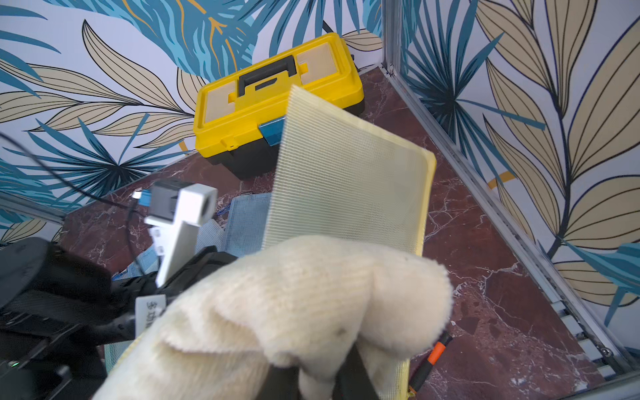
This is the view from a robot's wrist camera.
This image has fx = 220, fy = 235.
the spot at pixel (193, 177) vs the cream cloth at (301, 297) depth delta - 0.608 m.
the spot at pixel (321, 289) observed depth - 0.073 m.
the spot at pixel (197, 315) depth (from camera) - 0.081 m.
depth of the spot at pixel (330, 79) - 0.414 m.
